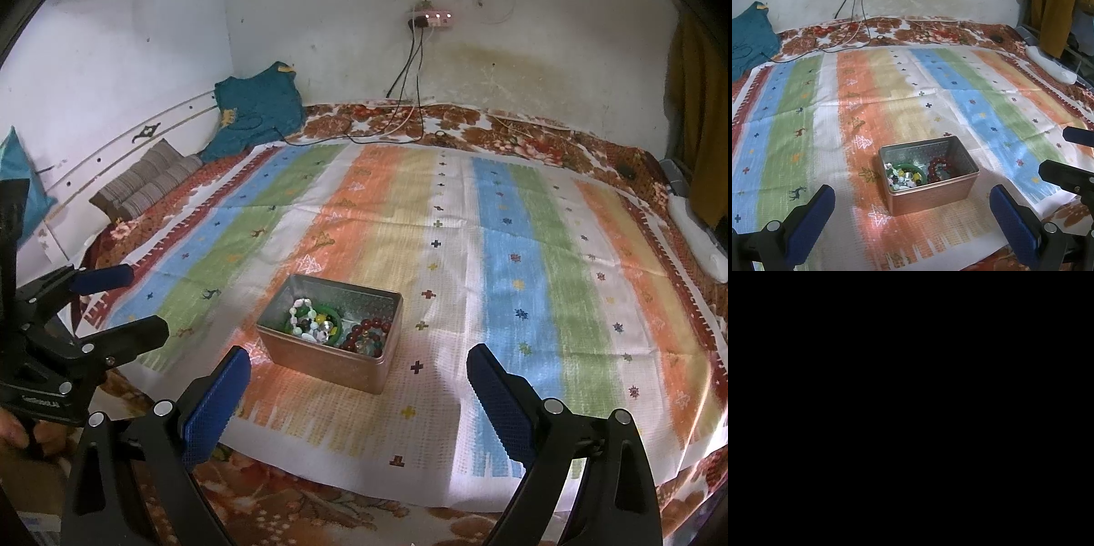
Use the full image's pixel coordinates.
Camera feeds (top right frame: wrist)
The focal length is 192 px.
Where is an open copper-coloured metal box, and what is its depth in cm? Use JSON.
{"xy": [930, 196], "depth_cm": 26.8}
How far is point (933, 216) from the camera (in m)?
0.281
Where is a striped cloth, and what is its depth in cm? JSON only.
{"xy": [783, 102], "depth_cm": 45.7}
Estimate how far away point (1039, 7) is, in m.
0.872
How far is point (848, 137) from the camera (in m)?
0.391
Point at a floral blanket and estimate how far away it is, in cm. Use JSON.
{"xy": [939, 31], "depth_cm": 99.4}
